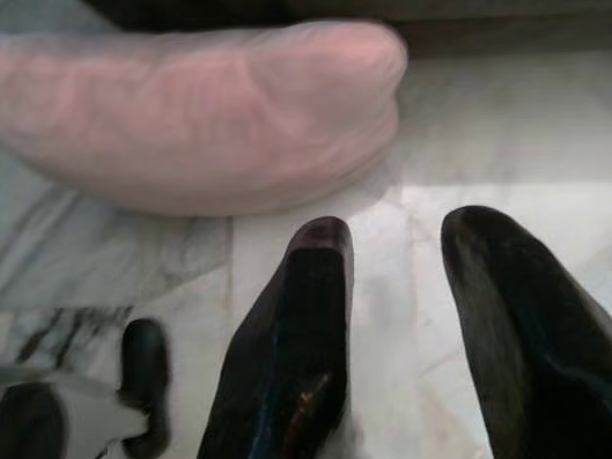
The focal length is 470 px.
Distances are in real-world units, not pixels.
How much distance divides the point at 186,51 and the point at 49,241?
49.2cm

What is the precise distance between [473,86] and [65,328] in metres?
0.742

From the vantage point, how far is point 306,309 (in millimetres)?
65

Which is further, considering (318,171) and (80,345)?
(80,345)

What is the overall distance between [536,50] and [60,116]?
2.471ft

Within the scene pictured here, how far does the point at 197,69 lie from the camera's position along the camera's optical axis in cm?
38.9

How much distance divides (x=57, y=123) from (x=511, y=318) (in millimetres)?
451

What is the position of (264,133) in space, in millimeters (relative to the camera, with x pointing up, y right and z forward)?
(92, -39, 437)

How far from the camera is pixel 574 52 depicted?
2.575 ft

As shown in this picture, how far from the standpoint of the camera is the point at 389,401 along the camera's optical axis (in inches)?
24.09

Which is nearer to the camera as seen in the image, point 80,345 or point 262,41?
point 262,41

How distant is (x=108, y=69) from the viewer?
1.300 feet

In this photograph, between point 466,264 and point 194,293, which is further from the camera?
point 194,293

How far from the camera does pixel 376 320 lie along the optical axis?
636mm

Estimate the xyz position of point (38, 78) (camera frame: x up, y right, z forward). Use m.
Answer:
(0.130, -0.227, 0.398)

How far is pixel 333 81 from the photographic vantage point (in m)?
0.397

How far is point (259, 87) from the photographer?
394mm

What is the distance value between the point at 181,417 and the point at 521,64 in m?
0.776

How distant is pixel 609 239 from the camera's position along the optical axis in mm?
617

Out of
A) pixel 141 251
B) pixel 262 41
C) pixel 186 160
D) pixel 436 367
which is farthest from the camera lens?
pixel 141 251

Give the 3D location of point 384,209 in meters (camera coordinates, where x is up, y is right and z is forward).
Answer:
(0.030, 0.114, 0.665)

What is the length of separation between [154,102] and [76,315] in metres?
0.443

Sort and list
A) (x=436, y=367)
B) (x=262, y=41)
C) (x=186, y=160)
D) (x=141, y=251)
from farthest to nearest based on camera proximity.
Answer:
(x=141, y=251) → (x=436, y=367) → (x=186, y=160) → (x=262, y=41)
